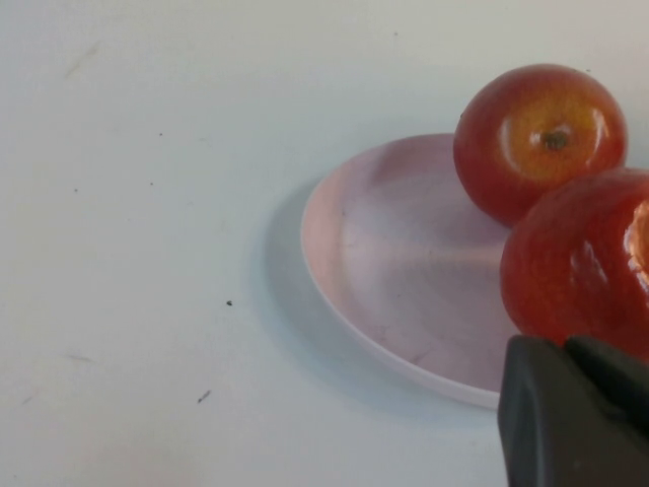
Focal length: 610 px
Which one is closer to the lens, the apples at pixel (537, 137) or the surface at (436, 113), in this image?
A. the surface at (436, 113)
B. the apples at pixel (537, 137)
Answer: B
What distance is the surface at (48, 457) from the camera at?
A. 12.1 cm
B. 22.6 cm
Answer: B
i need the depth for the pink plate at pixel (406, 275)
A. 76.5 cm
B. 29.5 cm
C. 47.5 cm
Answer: B
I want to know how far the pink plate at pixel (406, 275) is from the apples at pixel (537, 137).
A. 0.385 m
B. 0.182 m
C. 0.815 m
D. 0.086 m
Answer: D
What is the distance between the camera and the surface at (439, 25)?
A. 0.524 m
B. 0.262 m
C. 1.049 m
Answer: A
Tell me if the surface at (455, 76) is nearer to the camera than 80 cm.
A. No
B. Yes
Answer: B
